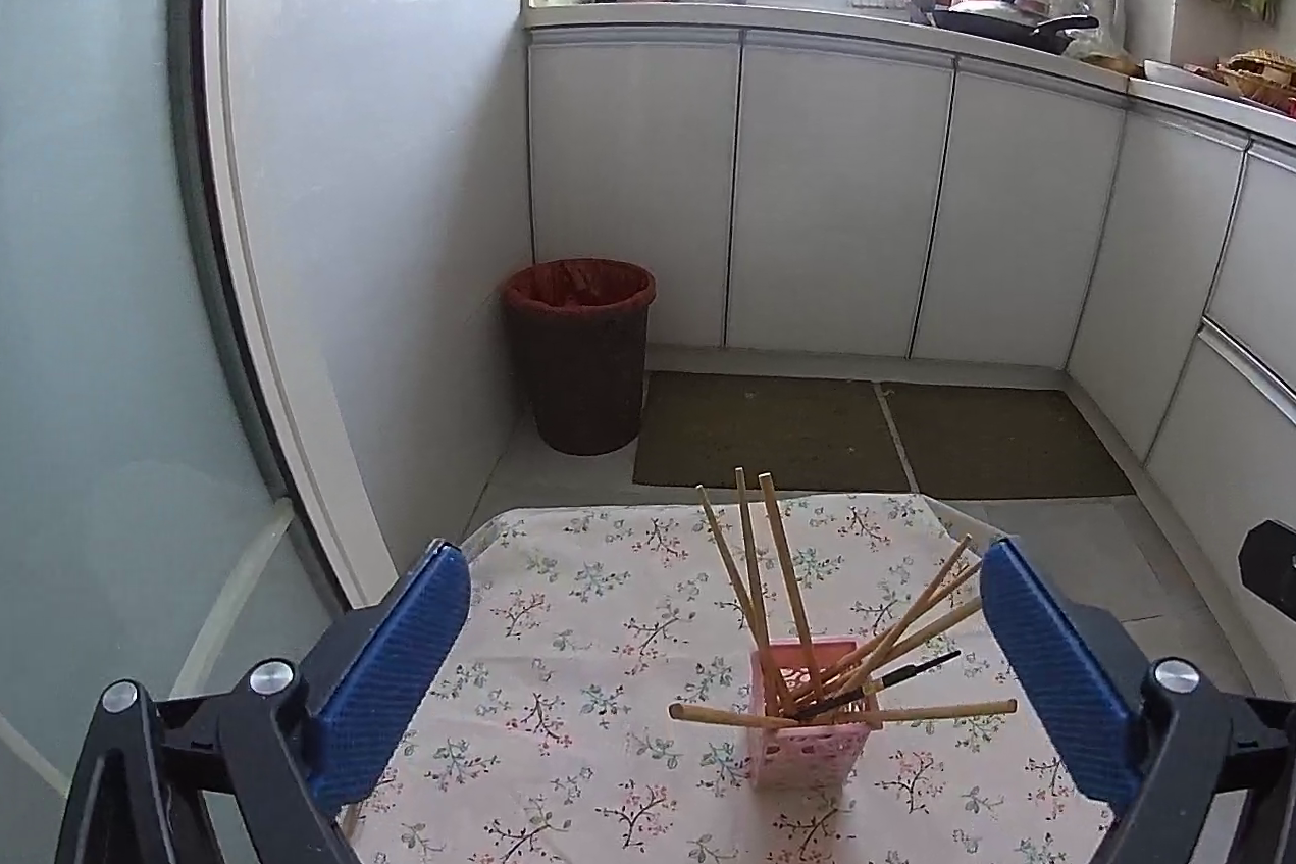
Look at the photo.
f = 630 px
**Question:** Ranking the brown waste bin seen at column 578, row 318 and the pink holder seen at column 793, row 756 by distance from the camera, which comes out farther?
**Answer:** the brown waste bin

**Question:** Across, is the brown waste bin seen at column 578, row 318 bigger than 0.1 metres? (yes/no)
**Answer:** yes

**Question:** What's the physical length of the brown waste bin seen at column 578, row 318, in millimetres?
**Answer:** 368 millimetres

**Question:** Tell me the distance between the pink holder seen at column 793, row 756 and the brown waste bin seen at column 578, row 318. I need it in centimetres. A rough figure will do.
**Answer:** 76 centimetres

